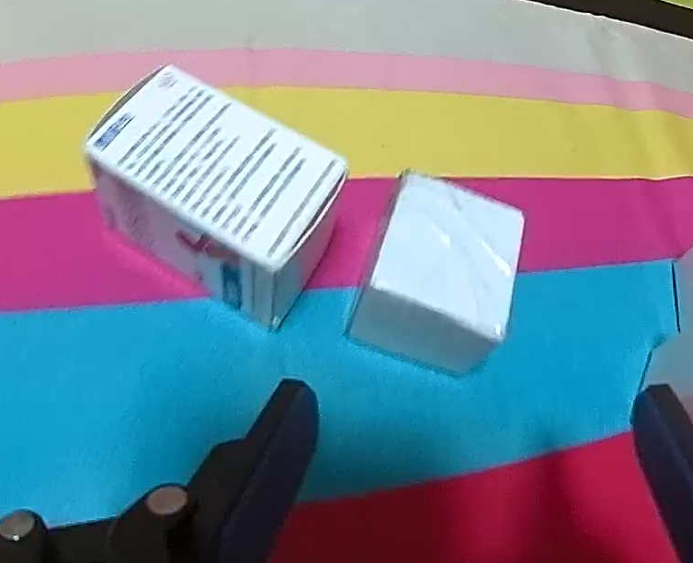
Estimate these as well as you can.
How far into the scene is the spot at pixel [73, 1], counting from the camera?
218 mm.
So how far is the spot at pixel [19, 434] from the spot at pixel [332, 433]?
93 mm.
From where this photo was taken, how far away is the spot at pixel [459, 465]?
160 mm.
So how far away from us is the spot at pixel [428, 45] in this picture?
242 mm.
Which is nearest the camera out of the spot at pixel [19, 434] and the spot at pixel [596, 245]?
The spot at pixel [19, 434].
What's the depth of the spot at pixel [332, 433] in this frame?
159 mm.
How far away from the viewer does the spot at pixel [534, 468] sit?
162 mm.
